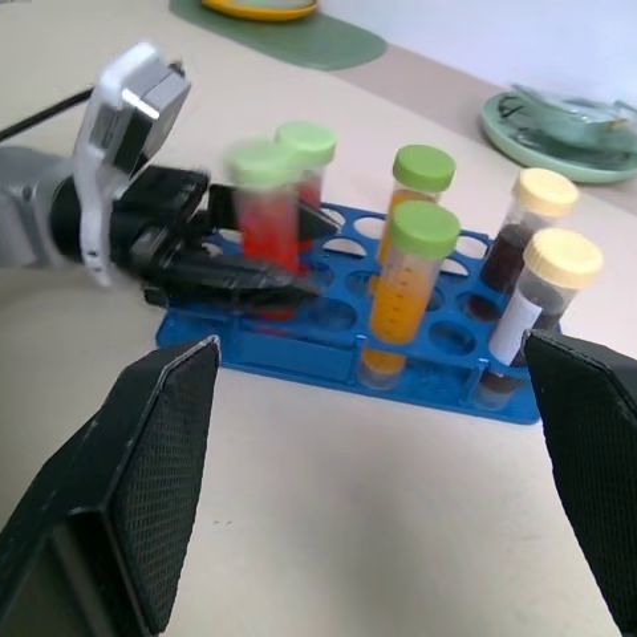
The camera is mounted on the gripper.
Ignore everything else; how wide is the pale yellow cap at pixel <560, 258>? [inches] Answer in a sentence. My estimate is 1.3 in.
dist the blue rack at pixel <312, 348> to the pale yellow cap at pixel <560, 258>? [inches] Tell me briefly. Roughly 5.2 in in a straight line.
